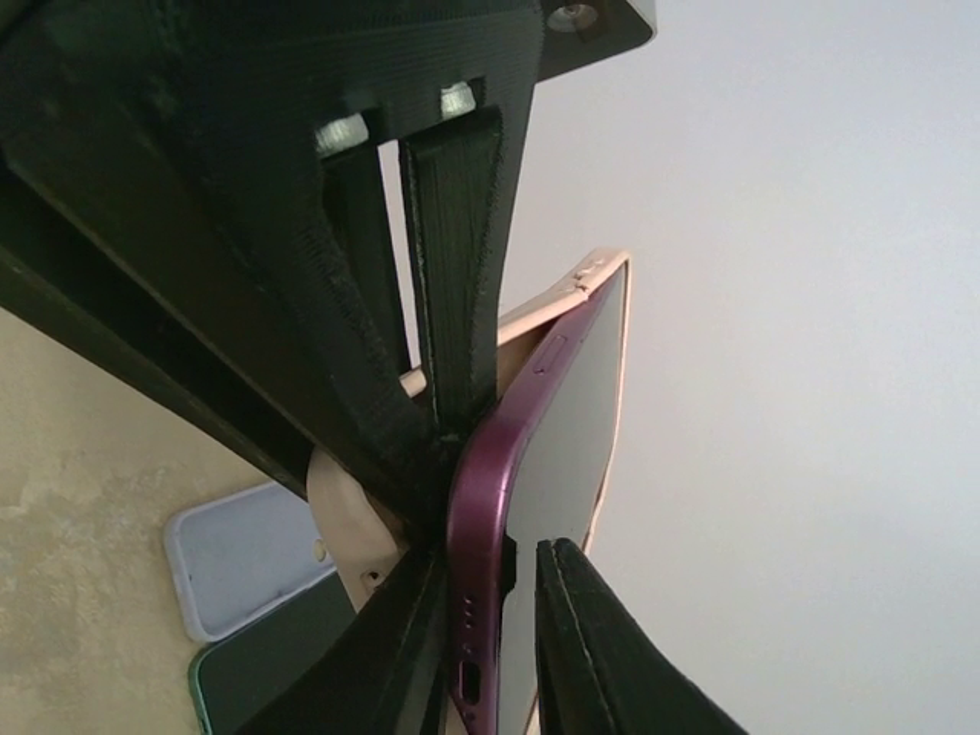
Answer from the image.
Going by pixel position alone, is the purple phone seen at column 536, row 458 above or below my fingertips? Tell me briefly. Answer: The purple phone seen at column 536, row 458 appears above the fingertips in the image.
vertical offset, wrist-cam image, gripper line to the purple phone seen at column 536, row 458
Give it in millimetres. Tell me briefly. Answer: Estimate: 17 mm up.
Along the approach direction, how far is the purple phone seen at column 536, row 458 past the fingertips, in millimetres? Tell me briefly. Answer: About 8 mm.
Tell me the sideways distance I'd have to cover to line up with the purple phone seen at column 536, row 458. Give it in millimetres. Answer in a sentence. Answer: That's 7 mm to the right.
